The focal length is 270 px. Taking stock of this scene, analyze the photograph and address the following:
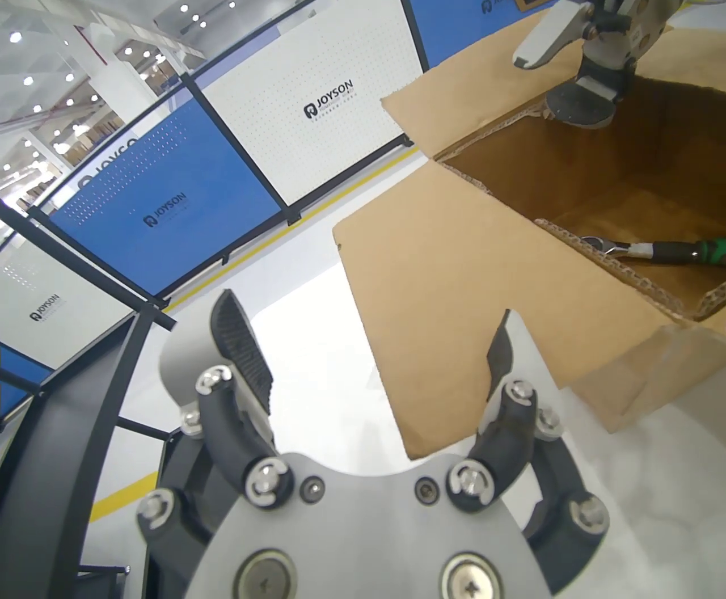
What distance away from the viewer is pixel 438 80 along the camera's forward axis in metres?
0.29

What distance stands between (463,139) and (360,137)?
2.13m

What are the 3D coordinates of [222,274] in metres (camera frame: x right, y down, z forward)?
(-1.245, -0.209, 2.262)

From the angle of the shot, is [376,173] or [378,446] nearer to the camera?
[378,446]

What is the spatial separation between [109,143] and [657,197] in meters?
2.60

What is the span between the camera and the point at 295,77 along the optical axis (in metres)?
1.73

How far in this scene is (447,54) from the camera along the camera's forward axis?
187.1 cm

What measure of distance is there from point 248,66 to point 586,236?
2.18 meters

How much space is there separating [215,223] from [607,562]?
252.7 cm

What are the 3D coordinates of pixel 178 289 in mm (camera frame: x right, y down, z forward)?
(-1761, -86, 2437)

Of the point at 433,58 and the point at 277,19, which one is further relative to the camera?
the point at 433,58

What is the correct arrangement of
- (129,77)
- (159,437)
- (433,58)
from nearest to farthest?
(159,437), (433,58), (129,77)

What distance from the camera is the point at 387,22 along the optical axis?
167.0 centimetres

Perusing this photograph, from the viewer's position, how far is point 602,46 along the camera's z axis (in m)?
0.18

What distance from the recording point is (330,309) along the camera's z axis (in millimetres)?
434

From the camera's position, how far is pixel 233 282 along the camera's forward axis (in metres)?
2.09

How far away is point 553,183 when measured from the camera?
1.015ft

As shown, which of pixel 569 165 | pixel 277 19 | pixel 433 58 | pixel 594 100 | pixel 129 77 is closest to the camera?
pixel 594 100

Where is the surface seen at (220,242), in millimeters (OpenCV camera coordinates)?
(-1238, -470, 2218)

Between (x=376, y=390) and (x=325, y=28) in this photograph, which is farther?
(x=325, y=28)

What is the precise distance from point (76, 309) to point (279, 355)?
2.94 meters

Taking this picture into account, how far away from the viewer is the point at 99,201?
1792 millimetres

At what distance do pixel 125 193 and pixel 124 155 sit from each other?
0.26 metres
